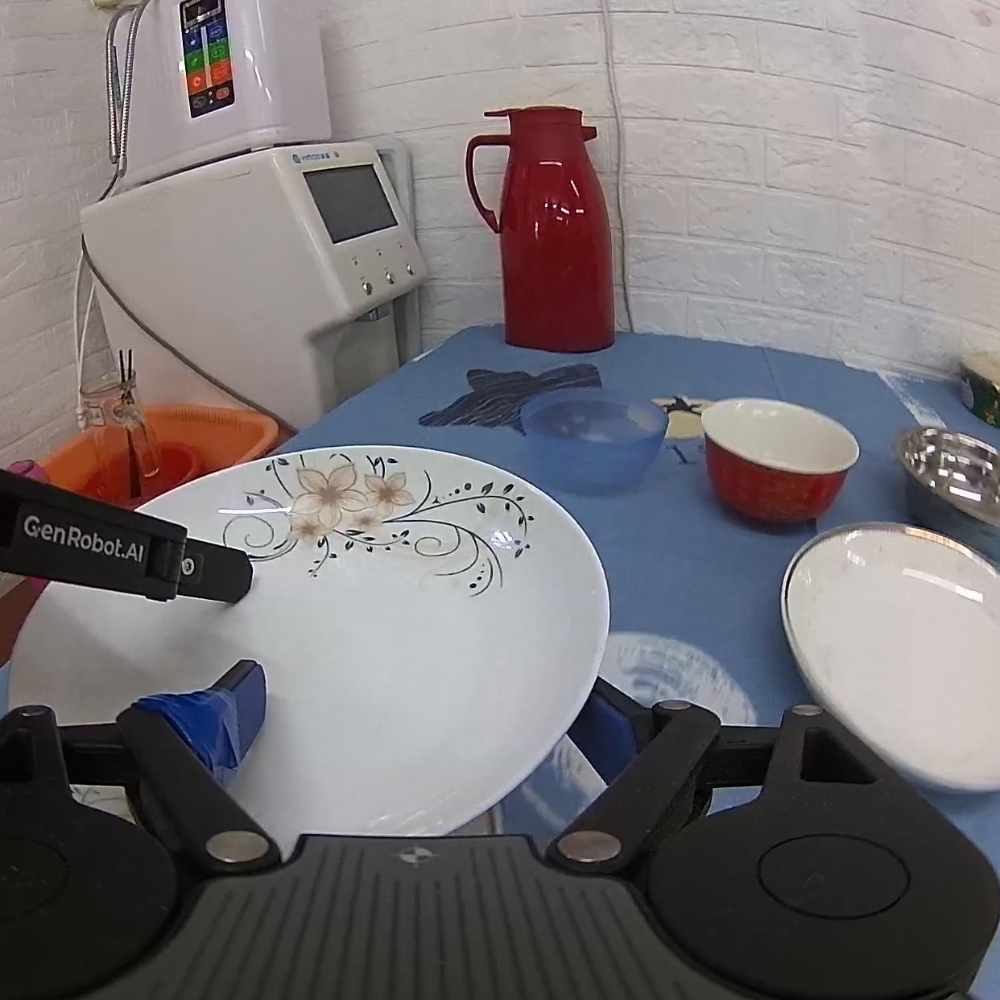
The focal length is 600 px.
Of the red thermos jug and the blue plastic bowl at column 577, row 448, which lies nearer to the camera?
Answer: blue plastic bowl
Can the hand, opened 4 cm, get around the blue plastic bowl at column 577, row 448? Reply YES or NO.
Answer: NO
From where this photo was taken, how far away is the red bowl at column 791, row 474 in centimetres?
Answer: 28.2
